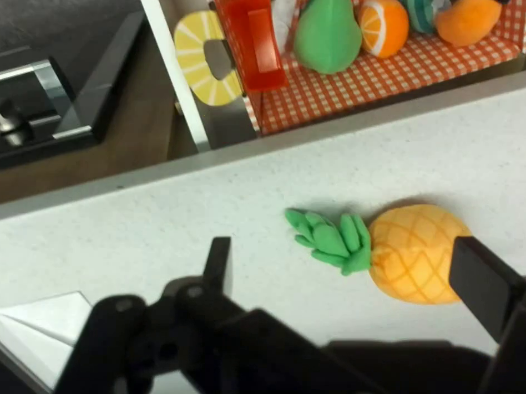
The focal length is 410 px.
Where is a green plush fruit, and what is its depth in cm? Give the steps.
Pixel: (328, 34)
Edges: (294, 37), (361, 37)
Size in the image = 361 - 294 = 67 px
True size ≈ 6.2 cm
Distance from the camera = focal length * true size / size in the image = 410 * 6.2 / 67 = 37.9 cm
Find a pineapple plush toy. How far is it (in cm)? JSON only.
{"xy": [402, 248], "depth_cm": 33.4}
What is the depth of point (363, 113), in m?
0.34
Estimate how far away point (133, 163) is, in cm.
40.2
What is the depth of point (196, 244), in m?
0.38
